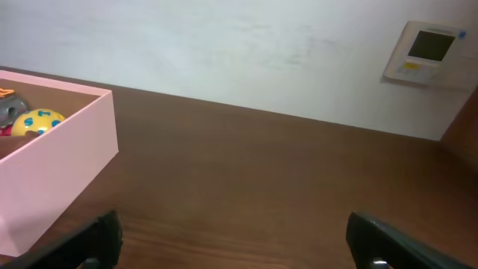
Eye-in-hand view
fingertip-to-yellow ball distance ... 33.6 cm
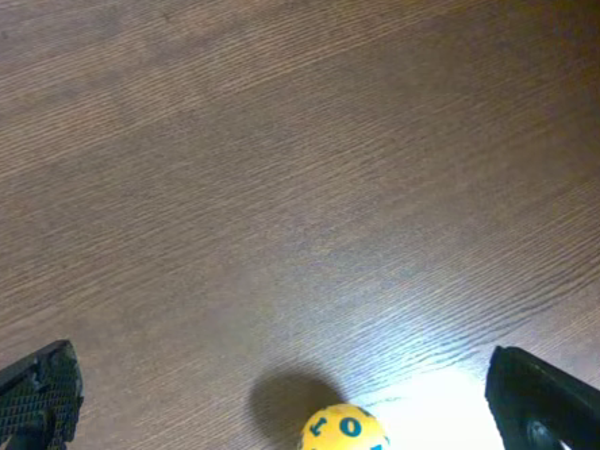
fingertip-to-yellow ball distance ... 22.3 cm
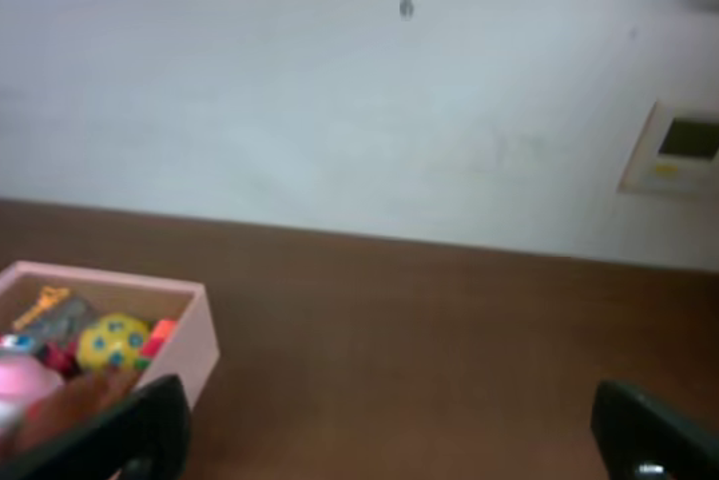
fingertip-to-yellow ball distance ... 41.0 cm
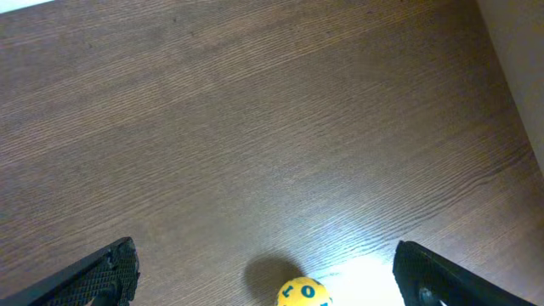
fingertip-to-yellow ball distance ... 22.2 cm
